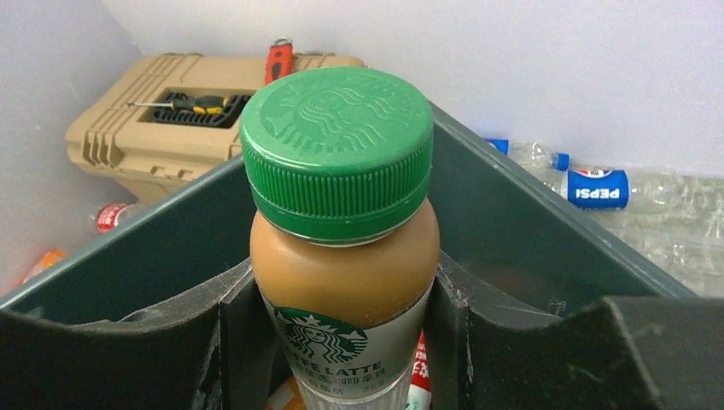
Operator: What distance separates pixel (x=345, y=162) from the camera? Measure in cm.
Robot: About 6.4 cm.
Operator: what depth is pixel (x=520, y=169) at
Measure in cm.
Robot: Somewhere near 19.9 cm.
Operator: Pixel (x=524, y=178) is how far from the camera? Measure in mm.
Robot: 193 mm.
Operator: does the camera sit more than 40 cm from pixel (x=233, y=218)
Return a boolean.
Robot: False
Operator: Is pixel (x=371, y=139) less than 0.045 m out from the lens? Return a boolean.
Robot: False
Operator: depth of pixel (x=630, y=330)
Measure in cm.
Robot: The camera is 3.4 cm from pixel (x=630, y=330).
